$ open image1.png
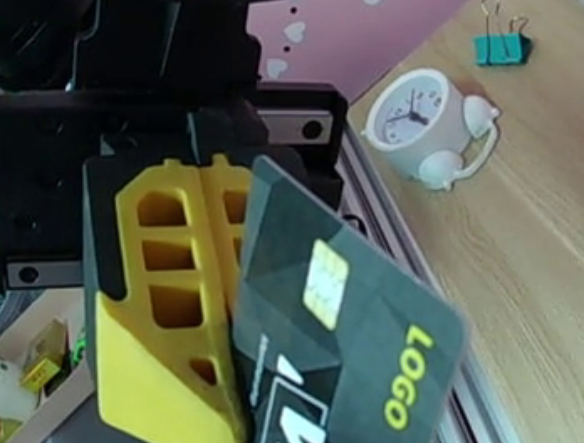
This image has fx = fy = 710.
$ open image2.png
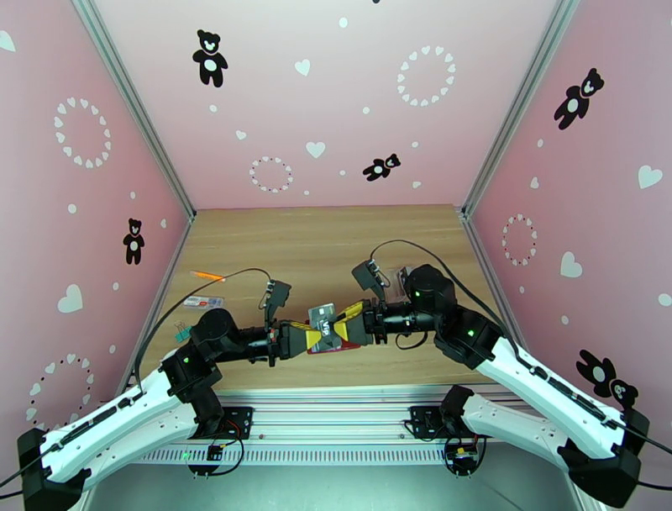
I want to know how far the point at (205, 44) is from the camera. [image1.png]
180mm
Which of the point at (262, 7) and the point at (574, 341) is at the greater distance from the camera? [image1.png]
The point at (262, 7)
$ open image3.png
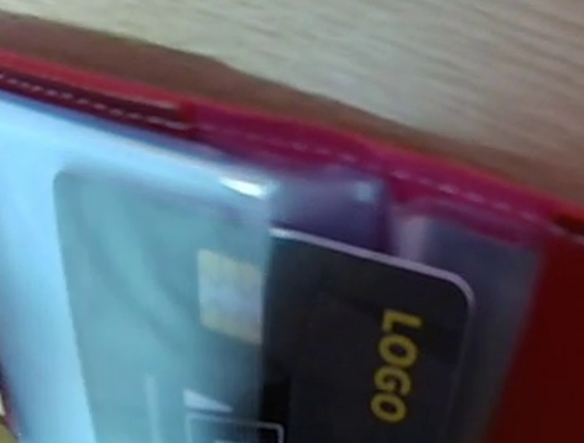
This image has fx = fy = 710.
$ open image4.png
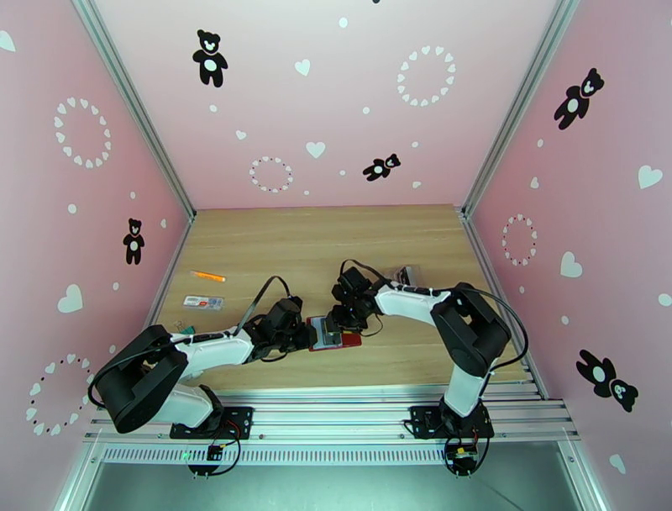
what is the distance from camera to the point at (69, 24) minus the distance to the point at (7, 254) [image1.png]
37mm
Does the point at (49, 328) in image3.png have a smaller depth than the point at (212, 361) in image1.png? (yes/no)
Yes
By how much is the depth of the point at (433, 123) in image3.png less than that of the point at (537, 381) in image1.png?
342mm
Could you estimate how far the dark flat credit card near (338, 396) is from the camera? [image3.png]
84mm
